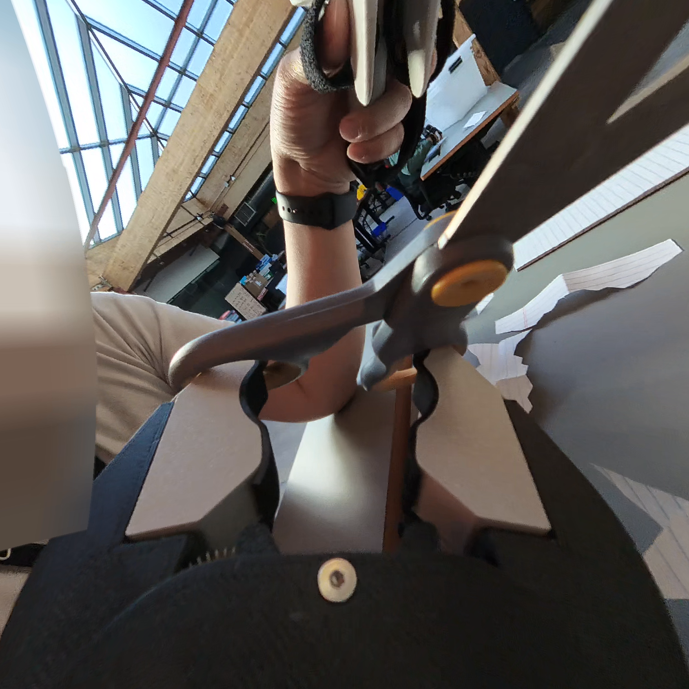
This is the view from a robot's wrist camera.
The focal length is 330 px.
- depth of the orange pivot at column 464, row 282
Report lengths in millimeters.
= 73
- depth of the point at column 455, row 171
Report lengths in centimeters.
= 273
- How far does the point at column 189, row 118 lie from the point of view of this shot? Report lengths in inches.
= 194
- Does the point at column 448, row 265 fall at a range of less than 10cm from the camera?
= Yes
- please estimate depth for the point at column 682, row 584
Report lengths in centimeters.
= 12
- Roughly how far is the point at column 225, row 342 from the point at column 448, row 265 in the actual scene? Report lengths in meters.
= 0.06
